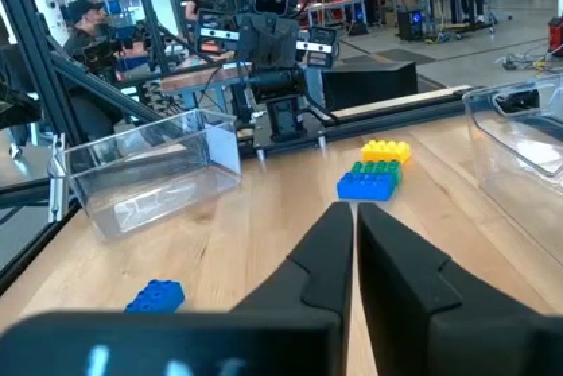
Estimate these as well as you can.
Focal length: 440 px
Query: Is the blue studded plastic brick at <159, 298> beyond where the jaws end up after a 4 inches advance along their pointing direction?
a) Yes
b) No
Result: a)
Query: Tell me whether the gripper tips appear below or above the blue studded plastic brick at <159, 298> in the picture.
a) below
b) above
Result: b)
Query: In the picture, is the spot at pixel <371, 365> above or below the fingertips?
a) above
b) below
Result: b)
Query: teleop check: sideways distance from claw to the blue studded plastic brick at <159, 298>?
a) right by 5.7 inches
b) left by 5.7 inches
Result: b)
